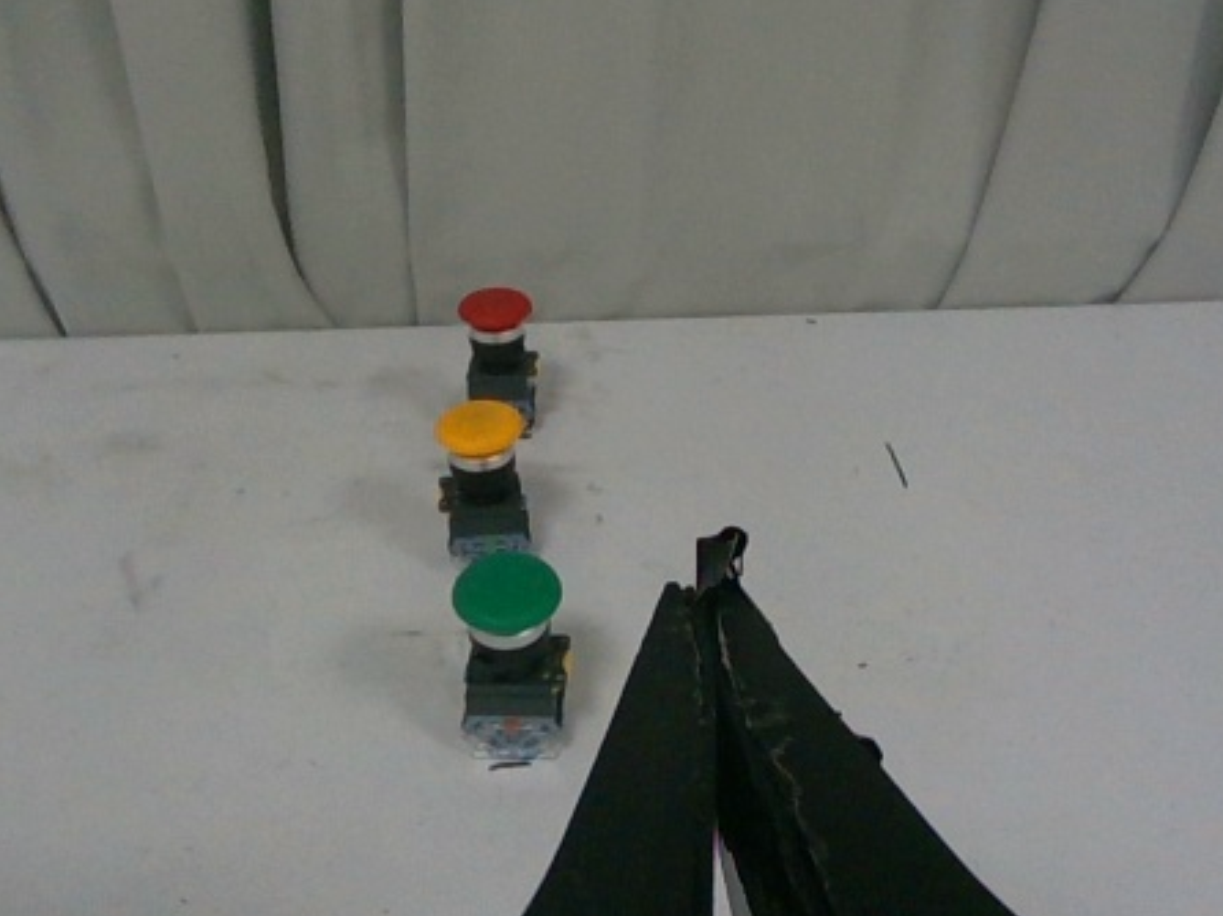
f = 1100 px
Of the two, the red-capped button at (494, 305) and the green-capped button at (505, 593), the one nearest the camera is the green-capped button.
Looking through the camera, the yellow button at (475, 429) is about 18 in away.
